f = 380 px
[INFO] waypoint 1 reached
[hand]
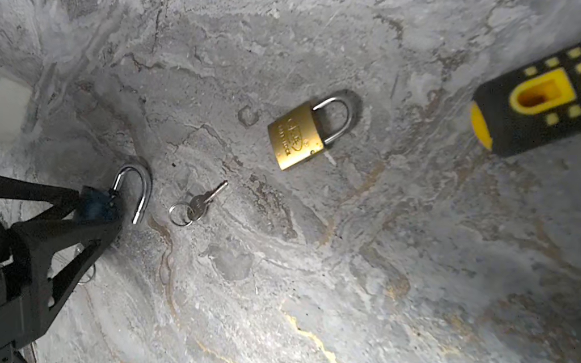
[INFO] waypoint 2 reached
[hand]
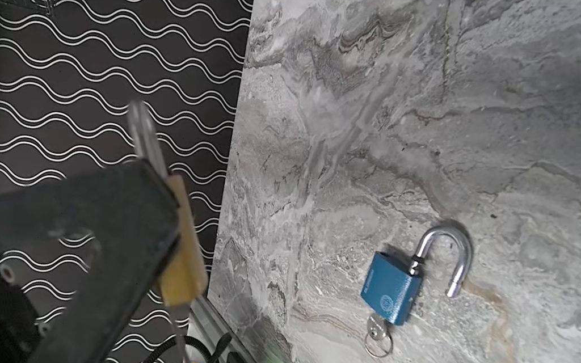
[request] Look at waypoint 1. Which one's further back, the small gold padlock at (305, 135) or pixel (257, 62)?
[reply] pixel (257, 62)
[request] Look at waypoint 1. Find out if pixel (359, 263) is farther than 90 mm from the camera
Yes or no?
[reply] yes
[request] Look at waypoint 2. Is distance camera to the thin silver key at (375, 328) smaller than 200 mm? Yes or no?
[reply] no
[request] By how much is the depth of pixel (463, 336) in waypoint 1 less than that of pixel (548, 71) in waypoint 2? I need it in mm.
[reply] 65 mm
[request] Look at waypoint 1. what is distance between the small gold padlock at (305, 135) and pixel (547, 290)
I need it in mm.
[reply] 107 mm
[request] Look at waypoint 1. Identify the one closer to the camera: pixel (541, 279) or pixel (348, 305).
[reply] pixel (541, 279)
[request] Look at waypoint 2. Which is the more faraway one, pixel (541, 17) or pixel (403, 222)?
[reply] pixel (403, 222)
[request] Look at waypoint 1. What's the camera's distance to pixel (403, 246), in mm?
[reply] 177 mm
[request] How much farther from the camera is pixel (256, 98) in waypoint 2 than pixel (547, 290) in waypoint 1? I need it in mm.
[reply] 381 mm
